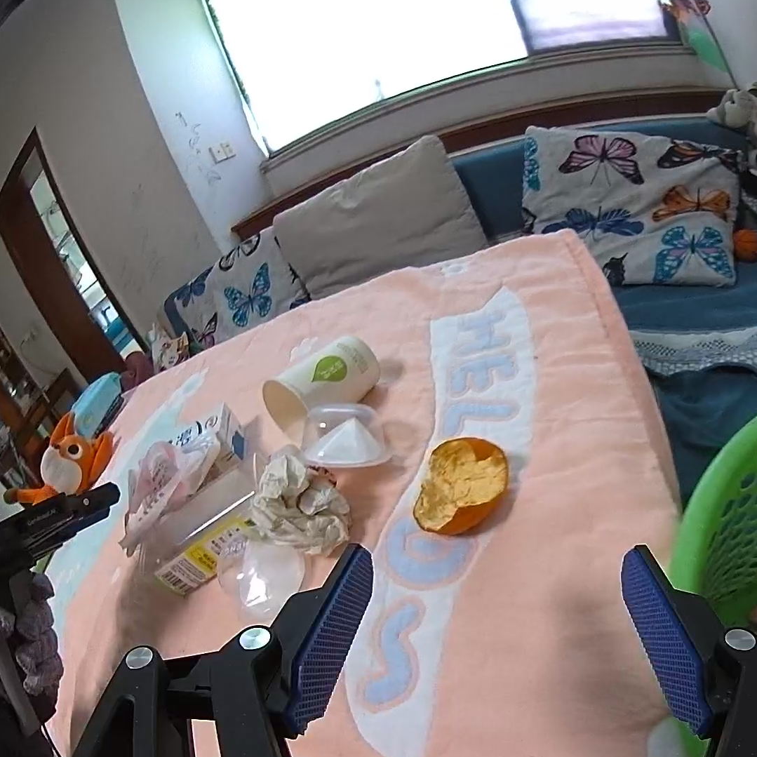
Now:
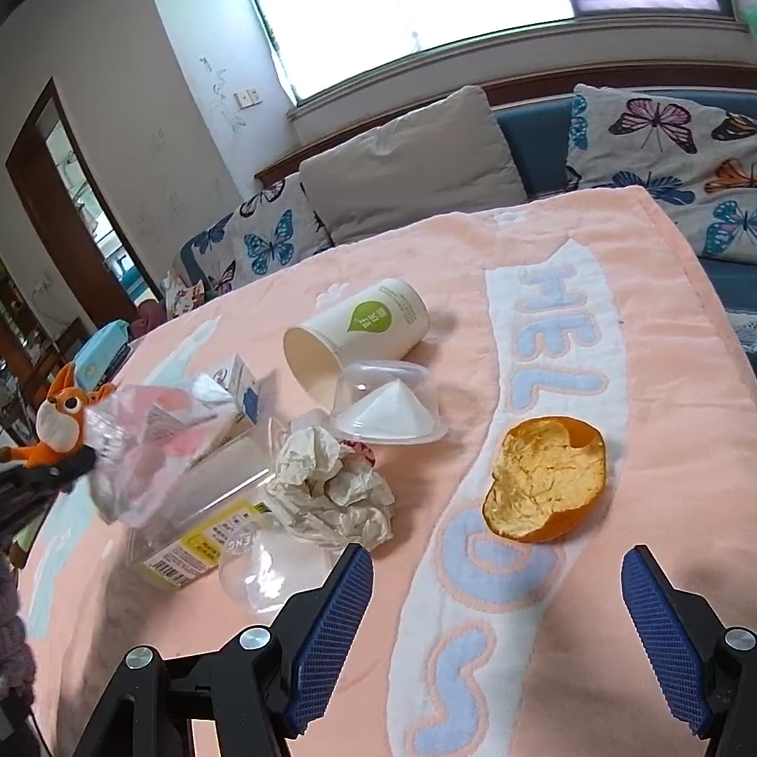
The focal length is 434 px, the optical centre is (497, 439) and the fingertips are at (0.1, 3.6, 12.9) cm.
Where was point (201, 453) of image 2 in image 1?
[200, 484]
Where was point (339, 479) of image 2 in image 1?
[306, 494]
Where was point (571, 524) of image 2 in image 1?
[477, 518]
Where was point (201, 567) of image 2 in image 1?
[202, 577]
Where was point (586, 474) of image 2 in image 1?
[493, 481]
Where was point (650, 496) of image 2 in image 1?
[543, 495]
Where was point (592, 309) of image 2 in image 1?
[514, 348]
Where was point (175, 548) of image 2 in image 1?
[180, 560]
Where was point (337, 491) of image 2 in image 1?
[305, 503]
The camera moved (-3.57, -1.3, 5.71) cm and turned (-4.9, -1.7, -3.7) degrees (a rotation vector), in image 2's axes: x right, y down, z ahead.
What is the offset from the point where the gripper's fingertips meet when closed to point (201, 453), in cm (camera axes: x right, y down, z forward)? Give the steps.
In image 1: (200, 484)
Lens distortion: too large to triangulate
Depth by eye: about 21.7 cm
Right of the camera: about -17.8 cm
Down from the camera: about 0.9 cm
Offset = (right, down, depth) - fingertips = (-17.8, 0.9, 21.7) - (0.1, 3.6, 12.9) = (-17.9, -2.7, 8.8) cm
Between the fingers? no
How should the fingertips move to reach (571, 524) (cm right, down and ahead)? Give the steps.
In image 1: (477, 518)
Lens distortion: small
Corrected for the turn = (477, 518) rotated by (4.9, 1.7, 3.7) degrees = (486, 479)
Parallax in x = 486 - 571 = -85 px
Pixels from centre = 486 - 497 = -11 px
Depth = (focal length * move right - pixels from centre * move ahead) / parallax = (434 * (-3.57) - (-11) * 5.71) / (-85) = (-1549.38 - (-62.81)) / (-85) = -1486.57 / (-85) = 17.5 cm
Right of the camera = (x - centre x) * depth / focal length = (571 - 497) * 17.5 / 434 = 3.0 cm
Down from the camera = (y - centre y) * depth / focal length = (524 - 439) * 17.5 / 434 = 3.4 cm
Offset = (right, down, depth) - fingertips = (3.0, 3.4, 17.5) - (0.1, 3.6, 12.9) = (2.9, -0.2, 4.6) cm
Between the fingers? no
